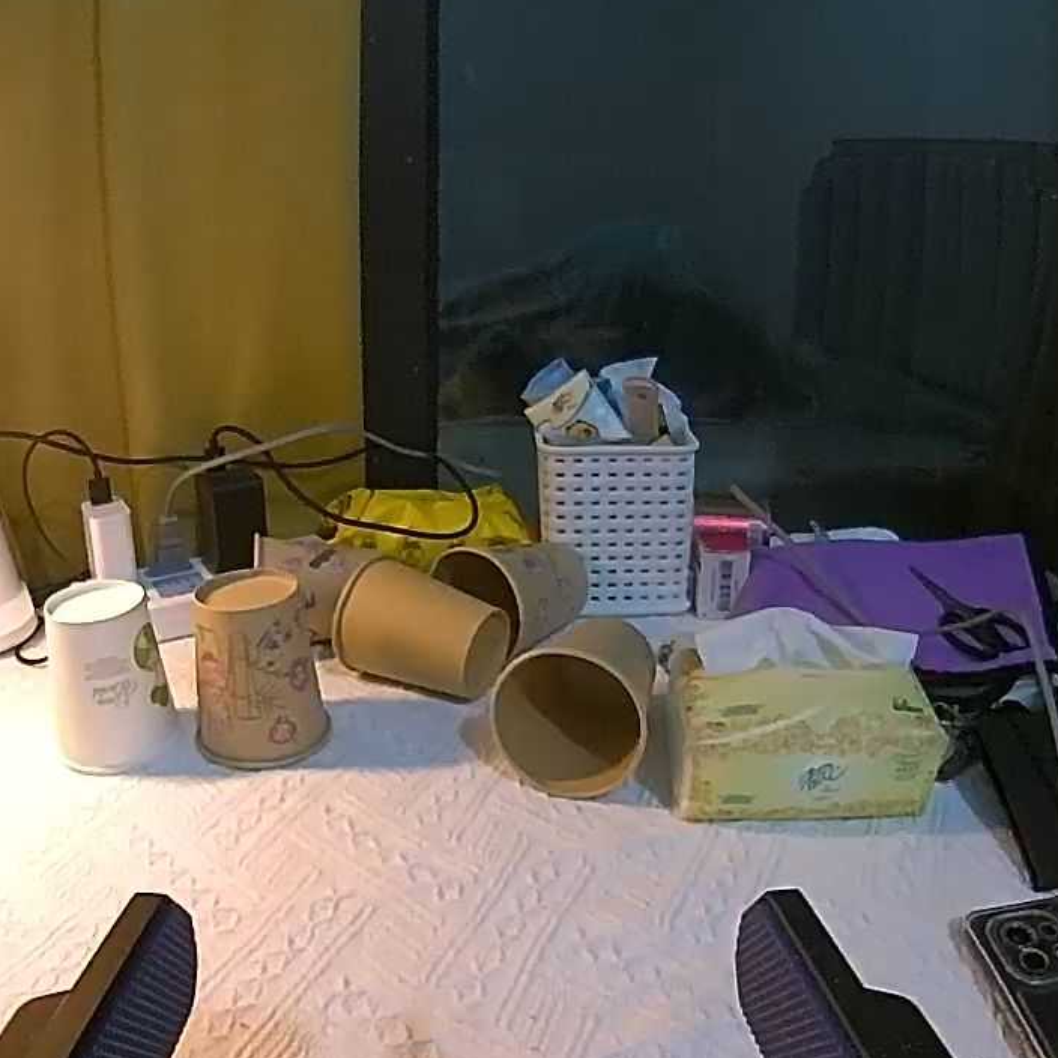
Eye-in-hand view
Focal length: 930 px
Which vertical line of a 3x3 composition grid lies farther from the white cup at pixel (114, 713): left or right?
Answer:
right
To move the white cup farther from the middle of the picture, which way would it have to go, left or right?
Answer:
left
